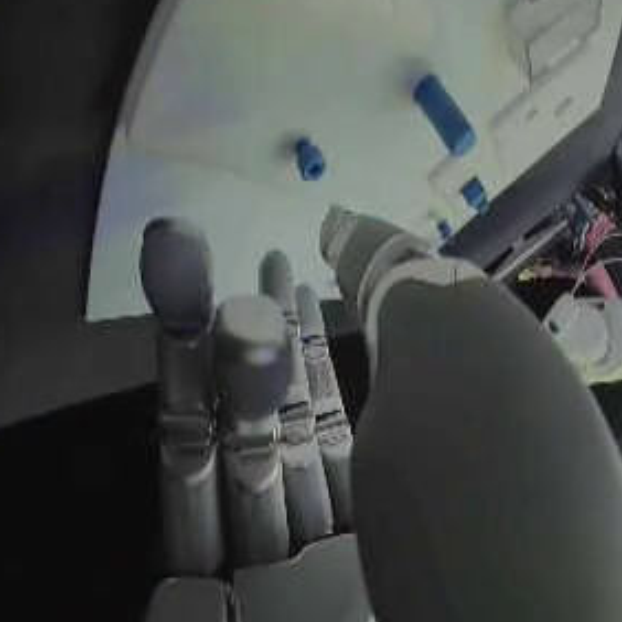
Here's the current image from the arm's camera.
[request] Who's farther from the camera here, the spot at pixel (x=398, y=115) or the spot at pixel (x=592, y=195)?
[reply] the spot at pixel (x=592, y=195)
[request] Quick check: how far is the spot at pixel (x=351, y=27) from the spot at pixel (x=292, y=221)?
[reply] 4.3 inches
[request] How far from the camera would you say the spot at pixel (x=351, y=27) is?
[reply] 4.2 inches
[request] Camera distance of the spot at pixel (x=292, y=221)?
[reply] 7.9 inches
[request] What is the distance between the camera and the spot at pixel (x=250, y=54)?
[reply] 4.0 inches
